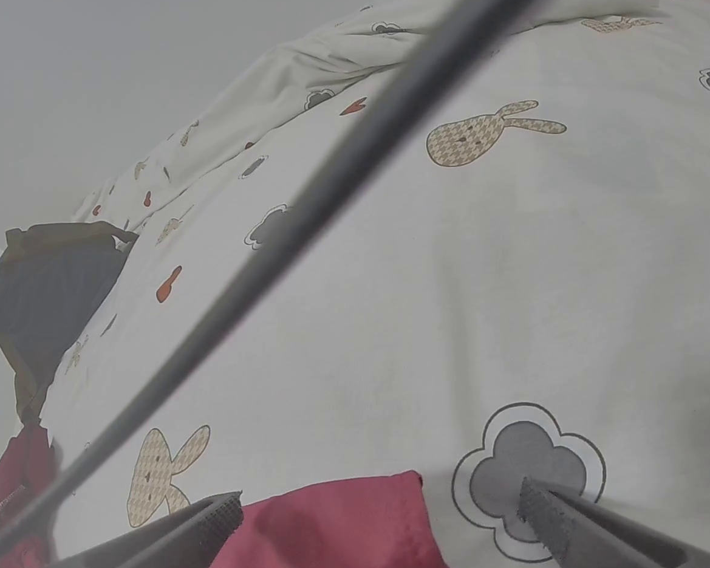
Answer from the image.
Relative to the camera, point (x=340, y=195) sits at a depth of 209 millimeters.
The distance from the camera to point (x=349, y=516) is 74 millimeters.
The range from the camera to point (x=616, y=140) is 121 millimeters.
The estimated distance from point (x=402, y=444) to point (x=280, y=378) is 66 millimeters.
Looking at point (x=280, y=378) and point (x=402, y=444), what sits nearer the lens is point (x=402, y=444).
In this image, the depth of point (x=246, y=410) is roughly 132 millimeters.
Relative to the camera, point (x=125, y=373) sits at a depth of 240 millimeters.
